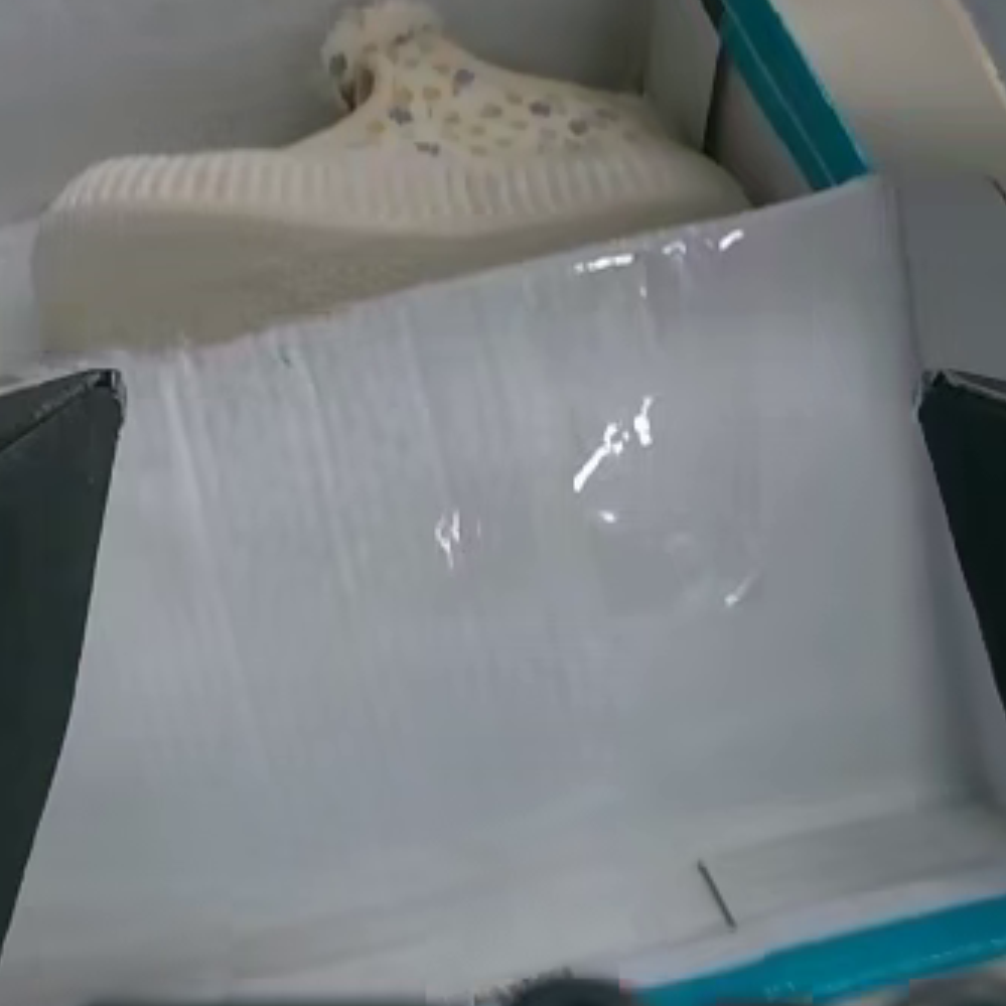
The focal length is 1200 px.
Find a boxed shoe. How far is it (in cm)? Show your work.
Position in the image: (364, 182)
Edge pixels: (39, 233), (611, 90)
Apparent span = sqrt((611 - 39)^2 + (233 - 90)^2) = 590 px
Physical span: about 14.2 cm
Depth = focal length * physical span / apparent span = 1200 * 14.2 / 590 = 28.9 cm
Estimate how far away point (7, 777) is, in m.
0.07
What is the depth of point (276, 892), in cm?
22.5
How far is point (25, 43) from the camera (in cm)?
30.3
